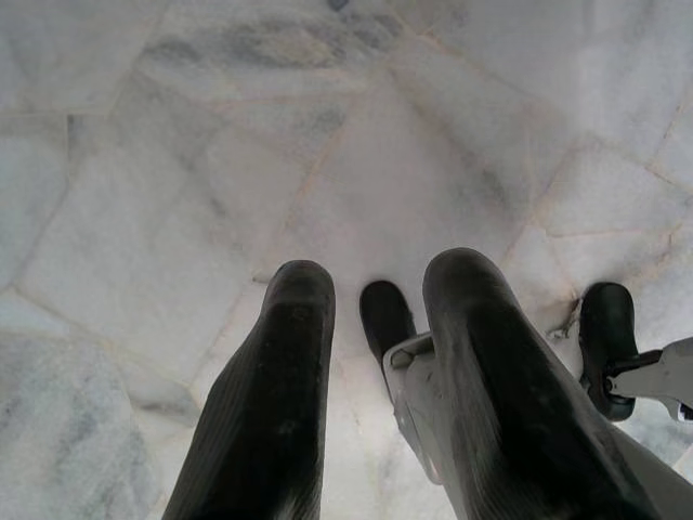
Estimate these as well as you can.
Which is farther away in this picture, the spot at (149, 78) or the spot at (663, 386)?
The spot at (149, 78).
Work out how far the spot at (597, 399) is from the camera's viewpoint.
586 mm.
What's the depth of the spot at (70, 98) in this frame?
646 mm.
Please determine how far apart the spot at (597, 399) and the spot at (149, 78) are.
776 mm.
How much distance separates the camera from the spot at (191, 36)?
638 mm.
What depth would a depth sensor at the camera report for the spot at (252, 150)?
636 mm.
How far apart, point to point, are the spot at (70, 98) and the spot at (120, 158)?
119 mm.
